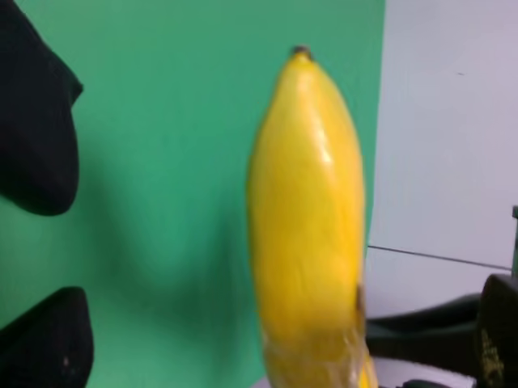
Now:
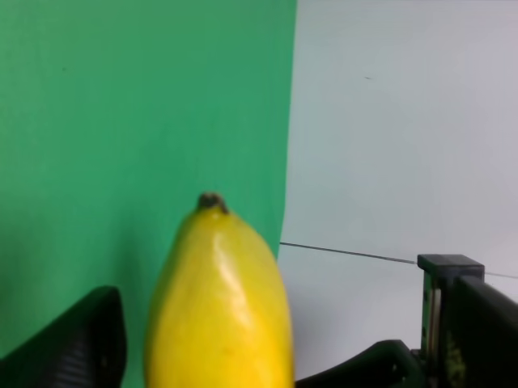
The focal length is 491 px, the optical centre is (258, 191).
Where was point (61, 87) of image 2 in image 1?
[162, 94]
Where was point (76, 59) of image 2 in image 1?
[175, 69]
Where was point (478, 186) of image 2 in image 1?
out of view
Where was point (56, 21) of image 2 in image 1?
[158, 36]
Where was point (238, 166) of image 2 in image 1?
hidden
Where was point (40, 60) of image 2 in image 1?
[145, 70]
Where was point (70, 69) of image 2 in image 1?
[170, 79]
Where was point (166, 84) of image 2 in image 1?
[255, 91]
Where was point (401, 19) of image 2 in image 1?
[498, 20]
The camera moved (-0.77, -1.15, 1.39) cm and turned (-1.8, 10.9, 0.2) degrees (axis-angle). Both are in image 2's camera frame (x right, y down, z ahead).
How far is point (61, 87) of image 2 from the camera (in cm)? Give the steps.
Same point in image 1: (162, 94)
Lens distortion: small
With the camera's turn undone = (162, 94) rotated by (1.8, -10.9, -0.2) degrees = (59, 72)
Parallax in y = 72 - 87 = -15 px
Pixels from centre = 72 - 191 = -119 px
Depth = (focal length * move down - pixels from centre * move ahead) / parallax = (491 * (-1.15) - (-119) * 1.39) / (-15) = (-564.65 - (-165.41)) / (-15) = -399.24 / (-15) = 26.6 cm
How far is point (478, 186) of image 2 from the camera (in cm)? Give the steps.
Same point in image 1: out of view, so can't triangulate
Depth by eye ≈ 57.6 cm
